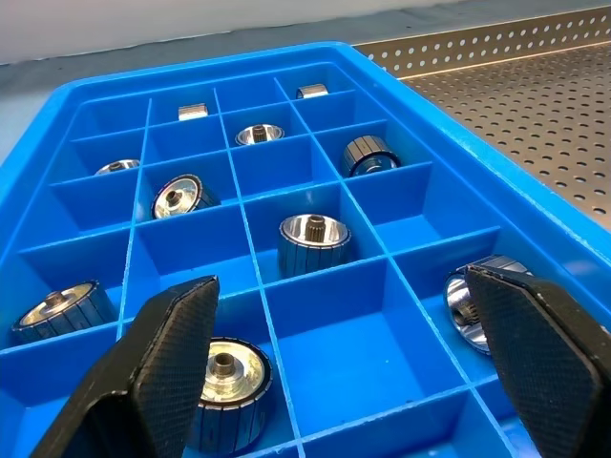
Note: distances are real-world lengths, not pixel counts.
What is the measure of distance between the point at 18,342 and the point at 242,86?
0.219 metres

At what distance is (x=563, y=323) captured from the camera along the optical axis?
2.62 inches

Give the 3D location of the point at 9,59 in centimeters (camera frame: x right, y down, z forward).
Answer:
(-45.1, -25.9, 55.7)

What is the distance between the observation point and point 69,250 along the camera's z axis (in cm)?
16.4

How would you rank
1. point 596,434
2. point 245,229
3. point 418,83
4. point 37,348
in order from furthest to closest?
point 418,83
point 245,229
point 37,348
point 596,434

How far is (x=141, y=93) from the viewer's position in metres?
0.268

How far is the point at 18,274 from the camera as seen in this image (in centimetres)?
15.5

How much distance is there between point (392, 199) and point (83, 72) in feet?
1.682

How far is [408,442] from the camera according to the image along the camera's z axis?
0.383ft

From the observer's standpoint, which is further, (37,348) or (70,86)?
(70,86)

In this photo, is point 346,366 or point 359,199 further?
point 359,199

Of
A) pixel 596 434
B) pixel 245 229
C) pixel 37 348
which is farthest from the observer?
pixel 245 229

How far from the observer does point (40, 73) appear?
0.520 metres

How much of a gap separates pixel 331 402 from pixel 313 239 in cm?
6.9

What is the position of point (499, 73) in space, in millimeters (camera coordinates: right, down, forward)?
(213, -175, 414)

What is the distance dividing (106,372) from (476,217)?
0.502 feet

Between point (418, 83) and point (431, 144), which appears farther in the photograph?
point (418, 83)

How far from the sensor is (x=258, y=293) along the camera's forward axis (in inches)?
5.61

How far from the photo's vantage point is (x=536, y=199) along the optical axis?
0.134 metres

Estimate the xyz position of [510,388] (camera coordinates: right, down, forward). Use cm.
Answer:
(4.6, 3.6, 8.4)

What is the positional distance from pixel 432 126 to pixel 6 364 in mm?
201

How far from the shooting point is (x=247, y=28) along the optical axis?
1.954 ft

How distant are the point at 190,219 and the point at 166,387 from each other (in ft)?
0.383
